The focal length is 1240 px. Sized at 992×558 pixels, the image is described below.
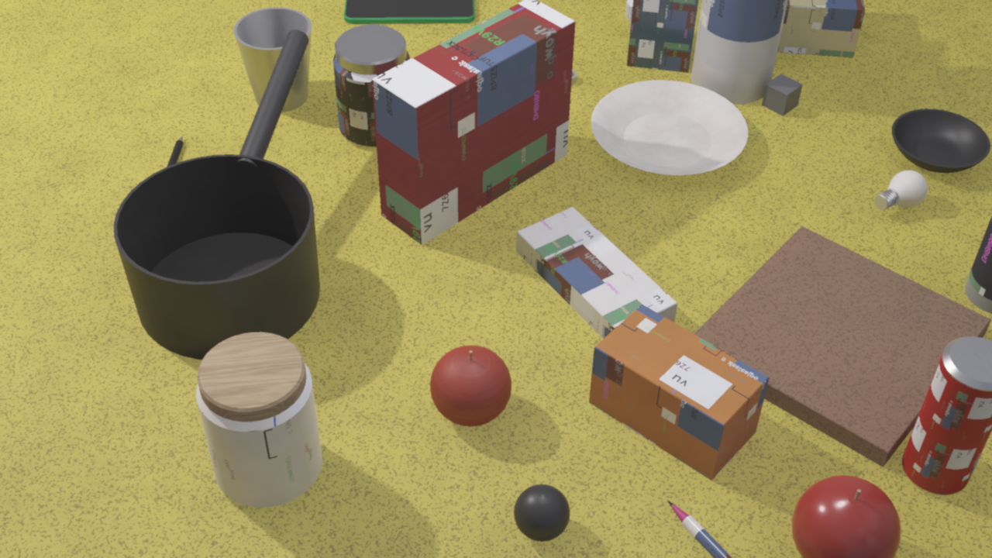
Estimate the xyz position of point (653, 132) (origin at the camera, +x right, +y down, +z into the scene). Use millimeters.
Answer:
(166, -154, 1314)

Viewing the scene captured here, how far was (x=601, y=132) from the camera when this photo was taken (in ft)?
4.237

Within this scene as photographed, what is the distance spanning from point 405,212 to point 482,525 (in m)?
0.343

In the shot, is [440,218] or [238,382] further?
[440,218]

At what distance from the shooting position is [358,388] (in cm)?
105.9

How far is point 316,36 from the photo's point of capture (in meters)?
1.445

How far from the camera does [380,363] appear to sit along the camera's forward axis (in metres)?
1.079

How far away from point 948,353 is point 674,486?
0.232m

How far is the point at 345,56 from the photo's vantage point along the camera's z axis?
4.031 feet

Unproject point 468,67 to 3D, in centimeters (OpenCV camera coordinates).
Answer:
(-2.5, -19.1, 112.1)

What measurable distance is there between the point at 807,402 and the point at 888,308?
0.472 feet

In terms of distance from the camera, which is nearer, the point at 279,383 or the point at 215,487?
the point at 279,383

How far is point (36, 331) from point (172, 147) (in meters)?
0.273

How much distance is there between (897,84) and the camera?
1389 mm

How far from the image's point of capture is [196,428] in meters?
1.026

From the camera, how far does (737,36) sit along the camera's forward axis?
129.9cm

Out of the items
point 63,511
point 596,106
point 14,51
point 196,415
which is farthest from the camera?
point 14,51
